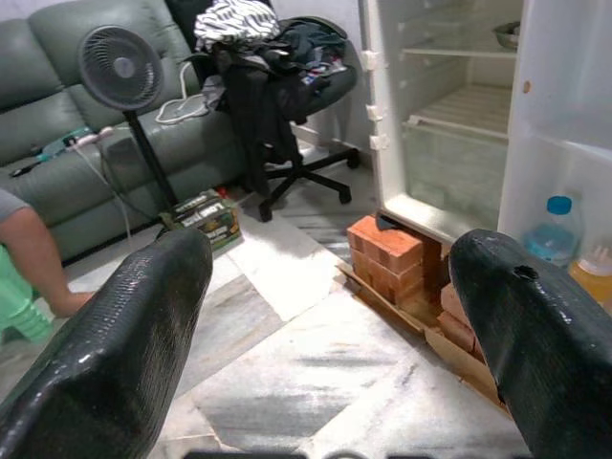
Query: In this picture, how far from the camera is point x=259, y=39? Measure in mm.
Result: Maybe 1262 millimetres.
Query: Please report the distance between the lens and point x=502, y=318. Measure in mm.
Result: Close to 77 millimetres.
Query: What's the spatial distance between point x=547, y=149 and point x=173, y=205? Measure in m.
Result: I'd say 1.278 metres.
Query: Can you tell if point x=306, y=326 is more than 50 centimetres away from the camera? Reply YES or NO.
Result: YES
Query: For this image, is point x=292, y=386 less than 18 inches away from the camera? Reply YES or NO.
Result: NO
